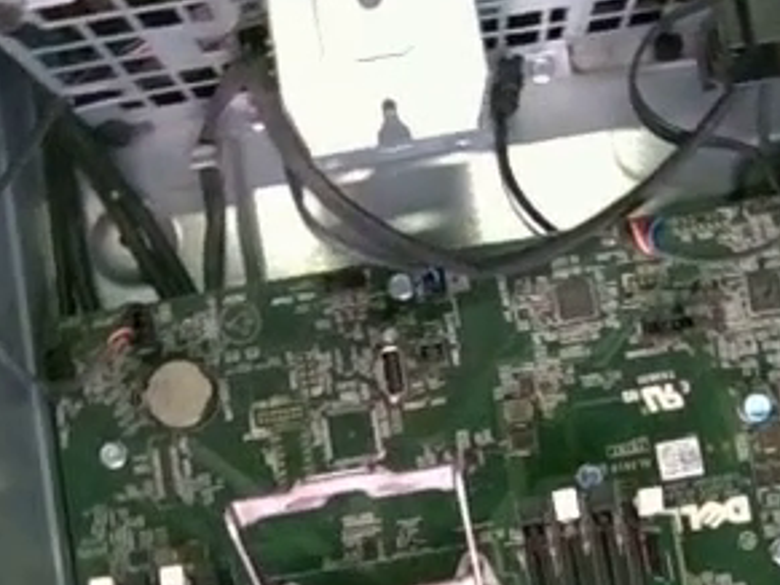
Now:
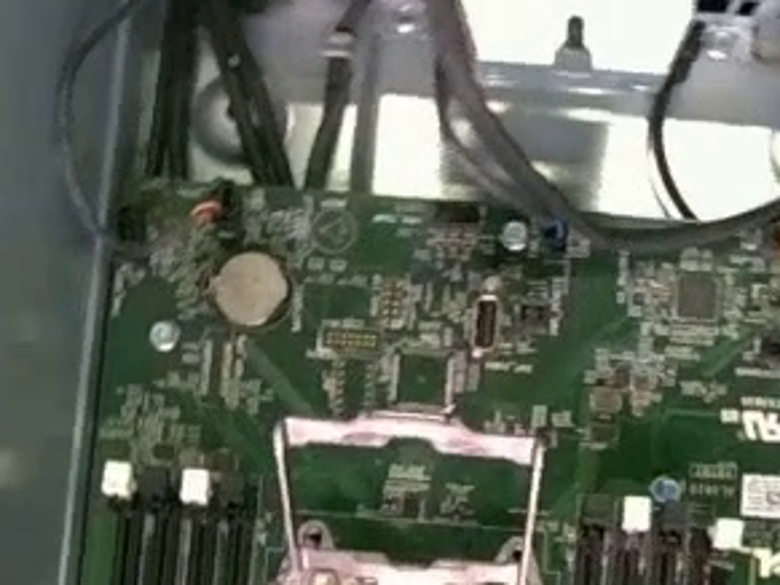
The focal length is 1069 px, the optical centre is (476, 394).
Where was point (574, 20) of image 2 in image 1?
[387, 102]
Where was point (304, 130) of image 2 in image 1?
[193, 238]
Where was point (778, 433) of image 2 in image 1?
[677, 400]
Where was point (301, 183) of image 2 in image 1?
[202, 287]
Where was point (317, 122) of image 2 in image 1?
[203, 228]
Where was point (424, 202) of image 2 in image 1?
[313, 277]
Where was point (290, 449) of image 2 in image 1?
[244, 528]
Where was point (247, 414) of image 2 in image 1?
[204, 505]
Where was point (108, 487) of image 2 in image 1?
out of view
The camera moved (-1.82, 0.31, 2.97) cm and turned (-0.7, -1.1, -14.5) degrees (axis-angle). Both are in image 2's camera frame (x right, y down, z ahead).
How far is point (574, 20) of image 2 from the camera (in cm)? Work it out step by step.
Match in image 1: (387, 102)
Lens distortion: small
With the camera's turn undone = (387, 102) rotated by (0.7, 1.1, 14.5) degrees = (485, 78)
Shift in x = 485 - 574 = -89 px
Pixels from centre = 485 - 476 = 9 px
Depth = (focal length * move right - pixels from centre * move ahead) / shift = (1069 * (-1.82) - 9 * 2.97) / (-89) = (-1945.58 - 26.73) / (-89) = -1972.31 / (-89) = 22.2 cm
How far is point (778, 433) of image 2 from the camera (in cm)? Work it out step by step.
Match in image 1: (677, 400)
Lens distortion: small
With the camera's turn undone = (677, 400) rotated by (0.7, 1.1, 14.5) degrees = (692, 440)
Shift in x = 692 - 778 = -86 px
Pixels from centre = 692 - 476 = 216 px
Depth = (focal length * move right - pixels from centre * move ahead) / shift = (1069 * (-1.82) - 216 * 2.97) / (-86) = (-1945.58 - 641.52) / (-86) = -2587.1 / (-86) = 30.1 cm
